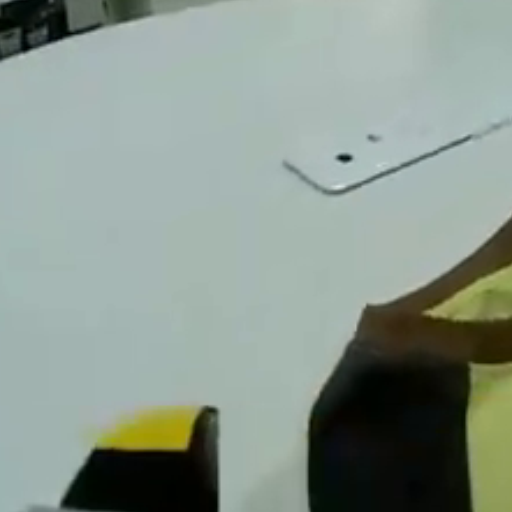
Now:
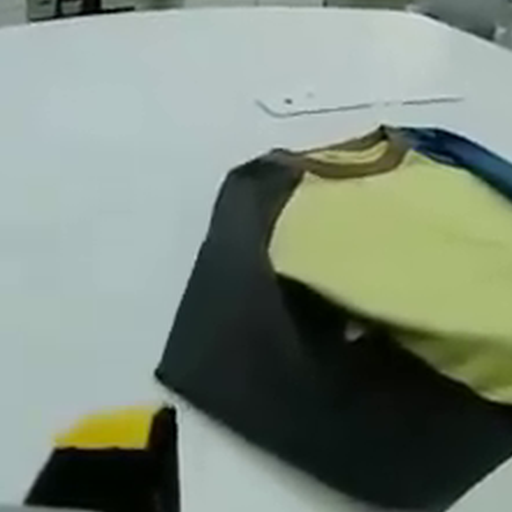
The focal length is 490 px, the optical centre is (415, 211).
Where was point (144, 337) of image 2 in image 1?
out of view
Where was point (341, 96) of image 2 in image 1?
[419, 123]
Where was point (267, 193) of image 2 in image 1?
[413, 457]
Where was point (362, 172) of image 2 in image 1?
out of view
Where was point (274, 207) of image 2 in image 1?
[446, 497]
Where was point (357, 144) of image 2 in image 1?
out of view
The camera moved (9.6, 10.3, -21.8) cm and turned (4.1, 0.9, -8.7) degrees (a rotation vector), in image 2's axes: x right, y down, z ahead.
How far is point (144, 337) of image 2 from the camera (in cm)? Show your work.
Same point in image 1: out of view, so can't triangulate
Depth ≈ 22.5 cm
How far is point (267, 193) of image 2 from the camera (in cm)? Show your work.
Same point in image 1: (413, 457)
Lens distortion: too large to triangulate
Depth ≈ 35.7 cm
